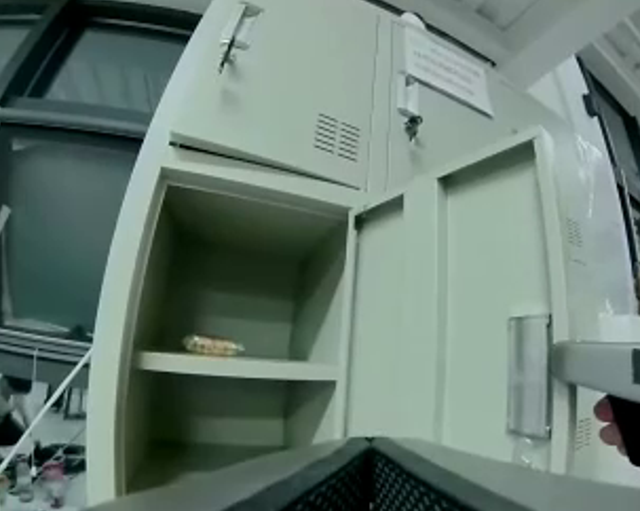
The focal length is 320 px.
Question: Checking: how far is the point at column 609, row 85 from my camera right now?
(a) 313 centimetres
(b) 155 centimetres
Answer: a

Question: Is the point at column 607, row 436 less than 10 centimetres from the camera?
(a) Yes
(b) No
Answer: b

Question: camera distance: the point at column 419, row 161 less than the point at column 550, row 414?
(a) No
(b) Yes
Answer: a

Question: What's the depth of the point at column 216, row 425 in this frame?
(a) 67 centimetres
(b) 47 centimetres
Answer: a

Question: Which one is closer to the lens, the point at column 271, row 150 or the point at column 165, row 26, in this image?
(a) the point at column 271, row 150
(b) the point at column 165, row 26
Answer: a

Question: Give an estimate of the distance between the point at column 609, row 85 and the point at column 550, row 414.
(a) 251 centimetres
(b) 1188 centimetres
(c) 2587 centimetres
(d) 546 centimetres
Answer: d

Question: Let me check the distance from the point at column 271, row 150 to the point at column 216, row 425.
(a) 60 centimetres
(b) 29 centimetres
Answer: a

